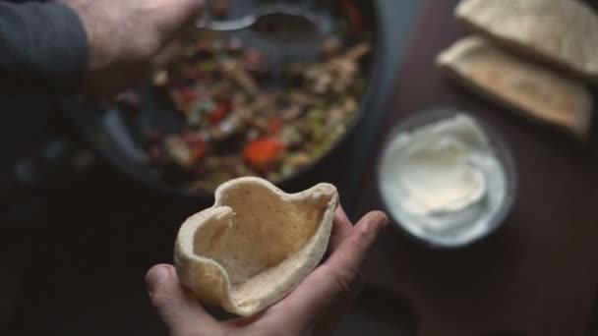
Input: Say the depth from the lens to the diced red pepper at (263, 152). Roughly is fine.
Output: 87 cm
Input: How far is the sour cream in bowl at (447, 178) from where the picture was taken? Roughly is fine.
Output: 84 cm
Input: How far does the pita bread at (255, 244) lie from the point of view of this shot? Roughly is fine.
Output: 62 cm
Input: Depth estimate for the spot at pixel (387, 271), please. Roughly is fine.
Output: 84 cm
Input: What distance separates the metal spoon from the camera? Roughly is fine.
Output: 87 cm
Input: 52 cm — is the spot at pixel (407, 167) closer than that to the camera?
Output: no
